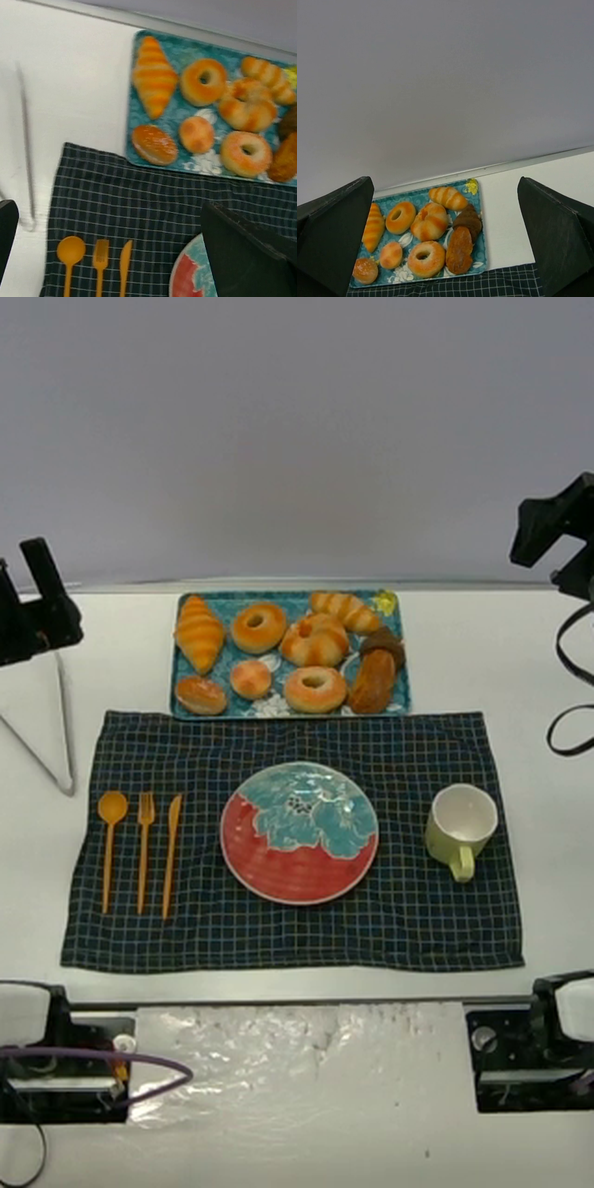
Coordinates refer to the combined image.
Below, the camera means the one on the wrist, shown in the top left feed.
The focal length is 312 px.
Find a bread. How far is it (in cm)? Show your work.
Position in the image: (196, 134)
Edges: (183, 121), (210, 148)
Size in the image = √((210 - 183)² + (148 - 121)²) = 38 px
Real size ≈ 6.6 cm
Distance from the camera = focal length · real size / size in the image = 312 · 6.6 / 38 = 54.2 cm
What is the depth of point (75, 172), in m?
0.510
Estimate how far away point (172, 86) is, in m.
0.546
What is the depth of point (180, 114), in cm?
57.6
